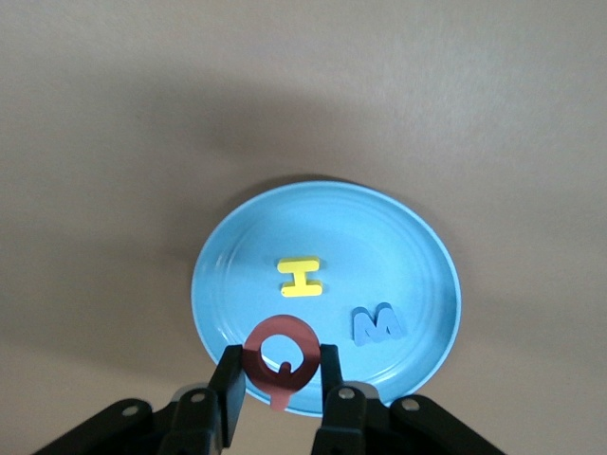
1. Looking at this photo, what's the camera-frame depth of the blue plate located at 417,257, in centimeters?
Maybe 26.4 cm.
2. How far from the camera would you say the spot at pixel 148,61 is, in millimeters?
Maybe 247 mm.
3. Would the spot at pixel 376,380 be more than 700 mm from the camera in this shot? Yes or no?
no
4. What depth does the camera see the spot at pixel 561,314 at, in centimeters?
Approximately 28.0 cm.
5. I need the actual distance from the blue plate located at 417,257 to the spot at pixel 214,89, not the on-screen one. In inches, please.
Straight line: 7.3 in.
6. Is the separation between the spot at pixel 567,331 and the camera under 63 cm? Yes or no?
yes
